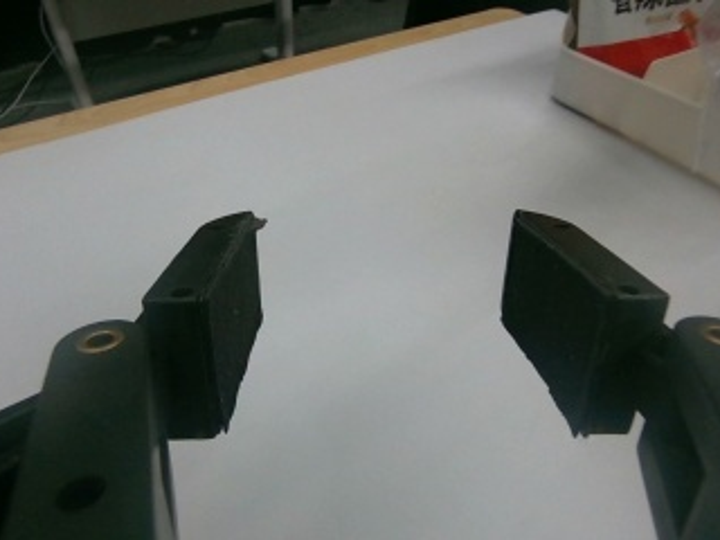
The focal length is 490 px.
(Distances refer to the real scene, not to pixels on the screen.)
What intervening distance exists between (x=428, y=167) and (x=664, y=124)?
18.7 cm

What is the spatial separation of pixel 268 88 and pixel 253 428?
329mm

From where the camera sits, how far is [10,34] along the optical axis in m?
1.628

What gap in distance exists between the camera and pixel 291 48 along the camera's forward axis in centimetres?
188.1

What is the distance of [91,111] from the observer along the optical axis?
422 mm

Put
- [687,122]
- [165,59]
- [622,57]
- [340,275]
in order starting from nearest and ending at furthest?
1. [340,275]
2. [687,122]
3. [622,57]
4. [165,59]

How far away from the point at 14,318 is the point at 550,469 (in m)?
0.269

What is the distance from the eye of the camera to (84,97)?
1.533 metres

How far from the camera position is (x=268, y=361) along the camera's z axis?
240mm

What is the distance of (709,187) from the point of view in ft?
1.231

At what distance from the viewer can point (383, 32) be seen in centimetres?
225.8

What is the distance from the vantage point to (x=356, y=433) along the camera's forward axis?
217 mm

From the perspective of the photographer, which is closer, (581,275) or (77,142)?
(581,275)

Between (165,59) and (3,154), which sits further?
(165,59)

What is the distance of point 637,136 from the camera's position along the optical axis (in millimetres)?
400

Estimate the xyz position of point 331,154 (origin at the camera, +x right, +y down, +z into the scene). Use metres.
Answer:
(-0.022, -0.089, 0.374)

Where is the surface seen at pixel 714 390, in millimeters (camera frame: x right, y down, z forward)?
(46, 15, 63)

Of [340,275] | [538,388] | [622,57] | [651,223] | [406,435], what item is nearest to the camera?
[406,435]

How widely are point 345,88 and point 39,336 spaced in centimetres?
32.7

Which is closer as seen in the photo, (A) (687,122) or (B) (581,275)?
(B) (581,275)

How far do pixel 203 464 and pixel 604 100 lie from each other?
0.407 metres

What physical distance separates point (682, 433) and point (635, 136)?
0.404m

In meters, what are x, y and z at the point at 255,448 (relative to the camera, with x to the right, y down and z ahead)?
(-0.045, 0.077, 0.208)
